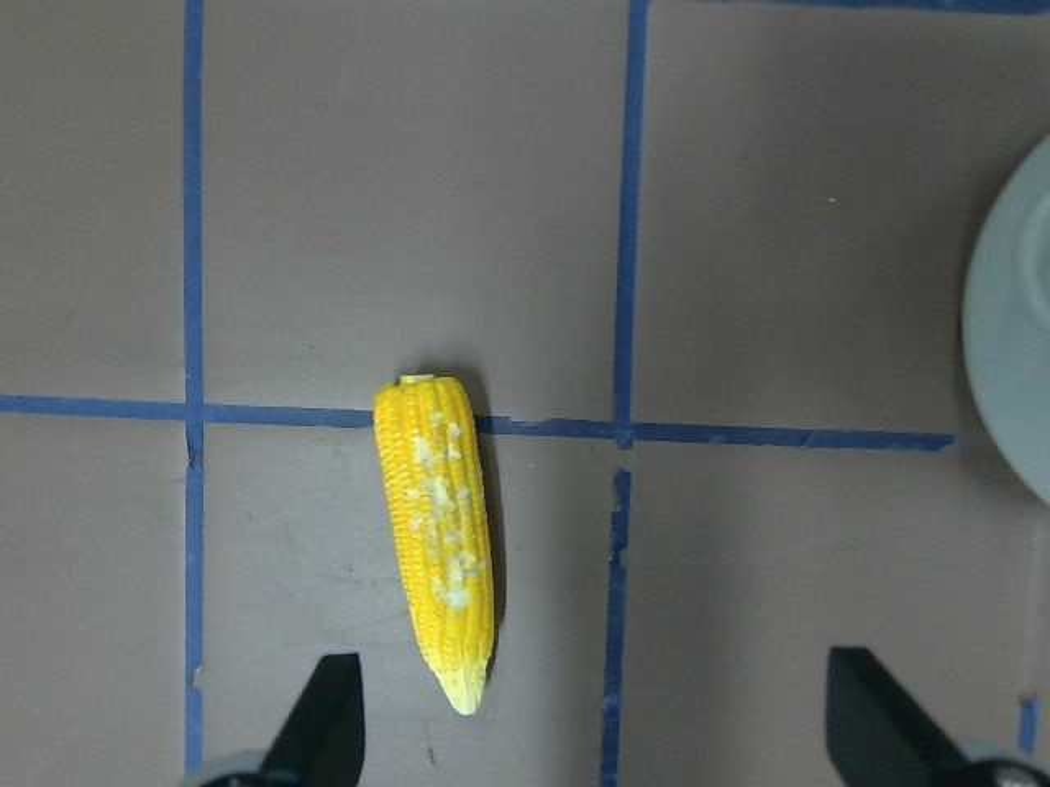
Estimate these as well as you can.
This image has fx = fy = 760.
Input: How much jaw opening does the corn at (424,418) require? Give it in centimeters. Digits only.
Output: 4.6
